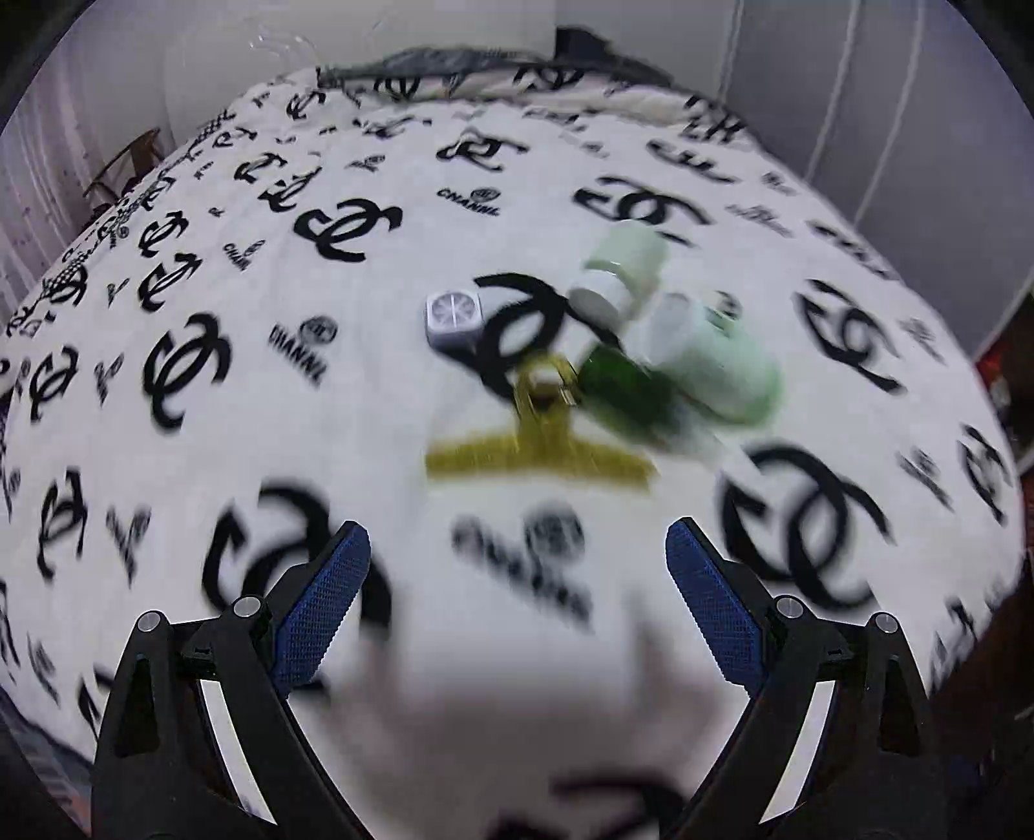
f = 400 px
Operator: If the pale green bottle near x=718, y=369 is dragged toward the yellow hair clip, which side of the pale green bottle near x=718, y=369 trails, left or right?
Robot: right
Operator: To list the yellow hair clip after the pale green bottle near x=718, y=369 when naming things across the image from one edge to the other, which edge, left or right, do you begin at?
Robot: right
